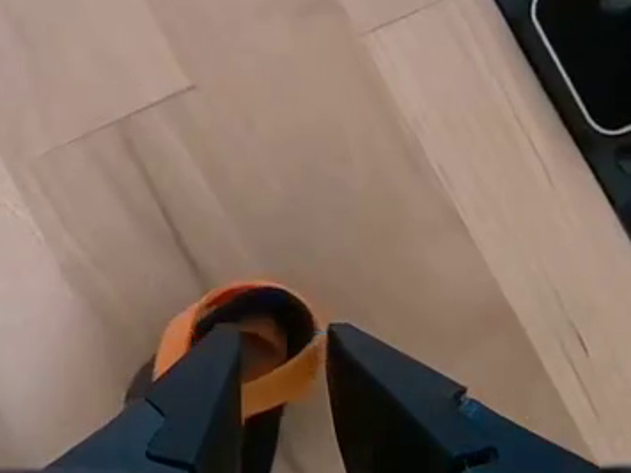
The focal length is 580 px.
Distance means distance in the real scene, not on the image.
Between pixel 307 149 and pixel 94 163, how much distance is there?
5.1 centimetres

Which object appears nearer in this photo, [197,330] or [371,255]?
[197,330]

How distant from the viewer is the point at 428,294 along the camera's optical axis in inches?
5.82

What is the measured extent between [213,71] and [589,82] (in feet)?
0.32

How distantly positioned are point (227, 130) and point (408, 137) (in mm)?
48

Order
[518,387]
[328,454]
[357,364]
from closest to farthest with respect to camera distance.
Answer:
1. [357,364]
2. [328,454]
3. [518,387]

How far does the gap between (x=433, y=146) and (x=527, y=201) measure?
0.099ft

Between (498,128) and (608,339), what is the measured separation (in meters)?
0.06

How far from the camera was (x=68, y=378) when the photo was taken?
0.376 ft

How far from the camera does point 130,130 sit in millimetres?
130

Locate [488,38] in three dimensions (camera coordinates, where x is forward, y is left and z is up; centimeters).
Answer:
(17.0, -4.7, 5.5)

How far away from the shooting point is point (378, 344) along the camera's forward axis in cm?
9.6

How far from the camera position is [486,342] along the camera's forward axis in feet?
0.49

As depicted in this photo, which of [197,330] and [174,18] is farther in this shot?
[174,18]

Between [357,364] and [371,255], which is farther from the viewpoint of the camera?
[371,255]

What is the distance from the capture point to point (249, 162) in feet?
0.46

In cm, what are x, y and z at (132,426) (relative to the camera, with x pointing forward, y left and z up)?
(6.3, 2.1, -2.2)

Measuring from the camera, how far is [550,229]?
0.16m

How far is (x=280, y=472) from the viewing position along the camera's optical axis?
0.13 meters

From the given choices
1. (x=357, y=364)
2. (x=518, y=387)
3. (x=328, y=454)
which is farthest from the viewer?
(x=518, y=387)

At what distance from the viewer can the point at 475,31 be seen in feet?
0.56

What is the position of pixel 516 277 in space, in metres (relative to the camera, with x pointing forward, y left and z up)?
(0.158, -0.052, -0.011)

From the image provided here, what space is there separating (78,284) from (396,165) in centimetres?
8.4
